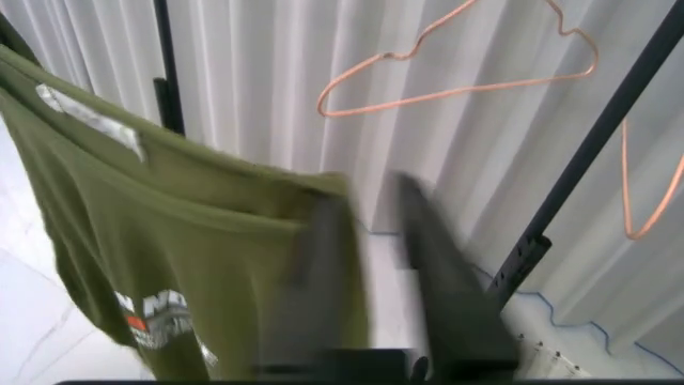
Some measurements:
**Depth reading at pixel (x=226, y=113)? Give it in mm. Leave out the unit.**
1512

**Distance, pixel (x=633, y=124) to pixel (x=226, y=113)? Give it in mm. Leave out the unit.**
1426

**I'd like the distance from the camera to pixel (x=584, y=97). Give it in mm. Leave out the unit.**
893

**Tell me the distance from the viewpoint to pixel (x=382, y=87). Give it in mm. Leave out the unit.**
1154

